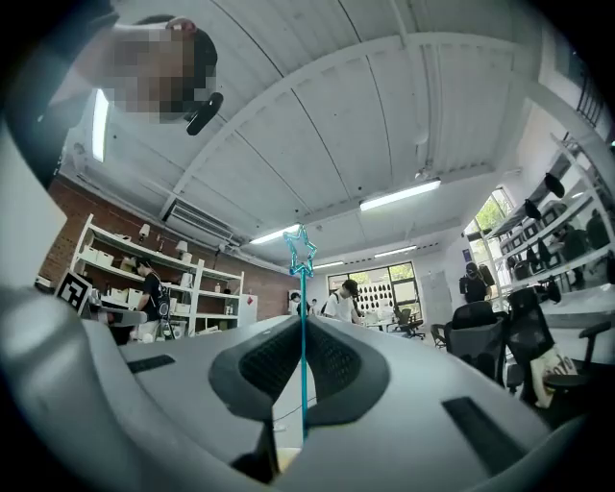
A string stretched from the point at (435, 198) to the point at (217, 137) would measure 12.1 feet.
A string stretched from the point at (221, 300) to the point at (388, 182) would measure 14.2 feet.
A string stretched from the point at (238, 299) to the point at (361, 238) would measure 11.3 feet.
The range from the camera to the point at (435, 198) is 7.4 feet.
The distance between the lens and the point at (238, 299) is 9.6 feet.
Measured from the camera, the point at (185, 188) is 6.5 feet away.
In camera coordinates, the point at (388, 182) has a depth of 6.7 feet.
